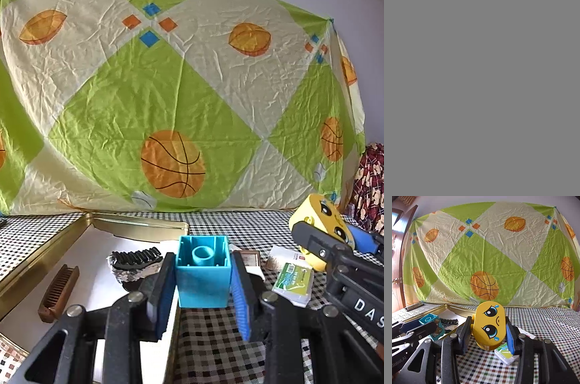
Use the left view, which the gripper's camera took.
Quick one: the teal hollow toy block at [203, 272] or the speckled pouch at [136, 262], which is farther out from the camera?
The farther one is the speckled pouch.
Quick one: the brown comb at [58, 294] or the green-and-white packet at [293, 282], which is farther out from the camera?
The farther one is the green-and-white packet.
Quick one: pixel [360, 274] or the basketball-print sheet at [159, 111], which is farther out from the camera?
The farther one is the basketball-print sheet at [159, 111].
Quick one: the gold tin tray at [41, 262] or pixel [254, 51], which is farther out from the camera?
The farther one is pixel [254, 51].
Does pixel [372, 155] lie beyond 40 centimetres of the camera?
Yep.
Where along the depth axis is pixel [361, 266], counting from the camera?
Somewhere near 76 millimetres.
